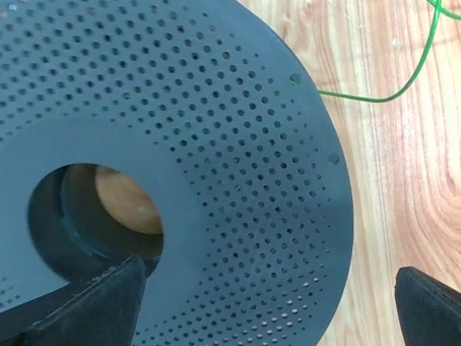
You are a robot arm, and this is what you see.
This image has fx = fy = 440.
The left/right gap between the gripper fingers and the spool at (138, 99) measures 5 cm left.
